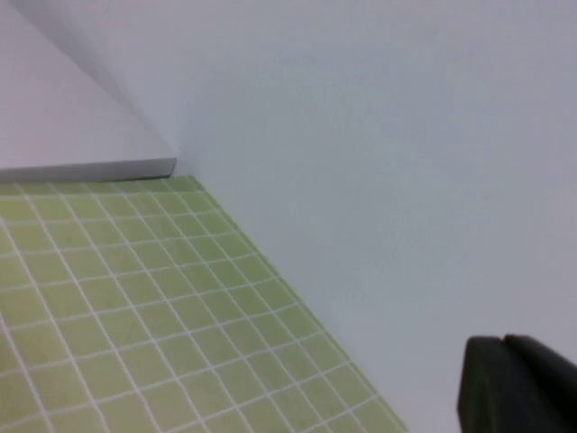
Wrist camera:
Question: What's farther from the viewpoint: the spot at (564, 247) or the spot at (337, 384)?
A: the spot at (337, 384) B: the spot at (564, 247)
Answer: A: the spot at (337, 384)

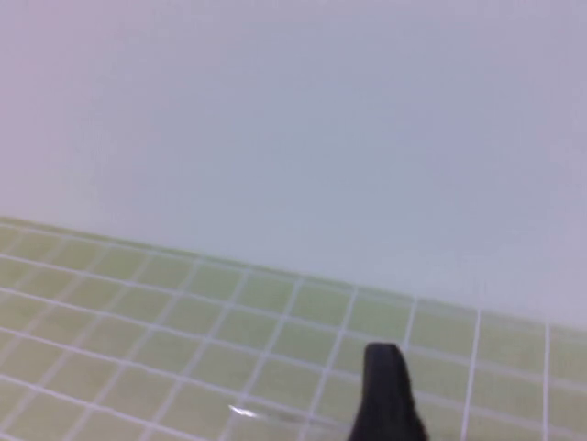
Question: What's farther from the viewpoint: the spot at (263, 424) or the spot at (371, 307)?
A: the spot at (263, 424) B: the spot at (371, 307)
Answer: B: the spot at (371, 307)

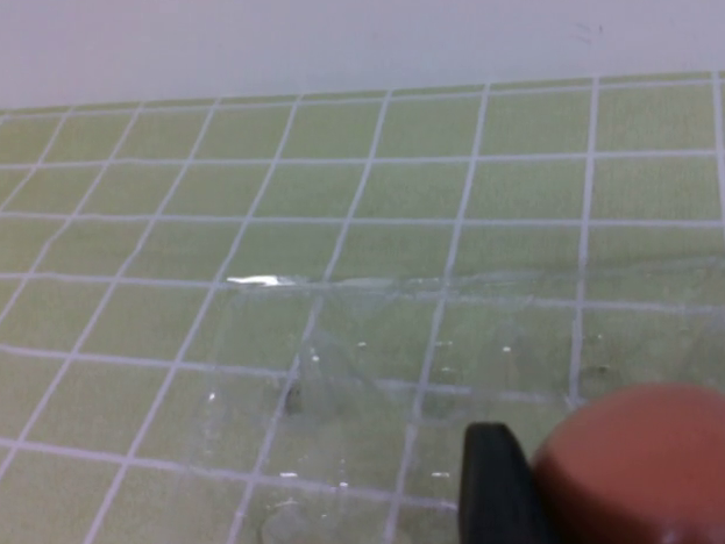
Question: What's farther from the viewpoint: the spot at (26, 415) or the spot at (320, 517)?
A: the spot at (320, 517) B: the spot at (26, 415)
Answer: B: the spot at (26, 415)

